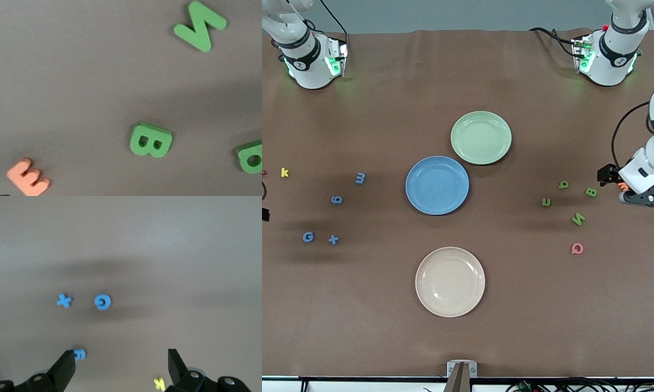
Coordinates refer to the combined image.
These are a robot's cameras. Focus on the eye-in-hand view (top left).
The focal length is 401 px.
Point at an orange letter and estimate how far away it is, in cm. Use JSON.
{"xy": [29, 177], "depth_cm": 32.9}
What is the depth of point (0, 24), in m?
0.308
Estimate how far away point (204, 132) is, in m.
0.331
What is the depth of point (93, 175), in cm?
33.8
